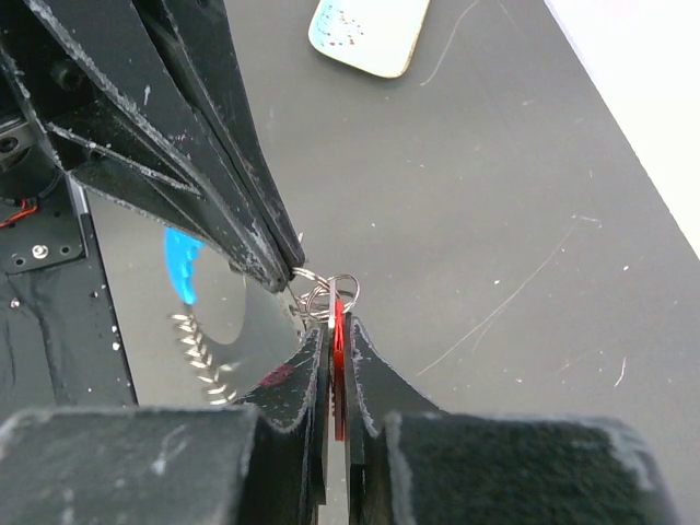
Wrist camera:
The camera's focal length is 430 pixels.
Input: How far away from the viewer does point (240, 127) sit? Report lengths in m. Use a full sentence.
Output: Looking through the camera, point (240, 127) is about 0.116 metres away.
Input: Is point (111, 349) in excess of 0.26 metres from the lens?
Output: yes
Input: Give the depth of point (636, 403) relative to the camera. Report lengths in m. Use a full sentence.
Output: Point (636, 403) has a depth from the camera of 0.492 metres.
Input: Between point (111, 349) and point (240, 127), what's the distance? Report lengths in m. Use a full sentence.
Output: Point (111, 349) and point (240, 127) sit about 0.367 metres from each other.
Input: Which is further into the scene, point (103, 19) or point (619, 292)? Use a full sentence.
Output: As for point (103, 19) and point (619, 292), the farther away is point (619, 292).
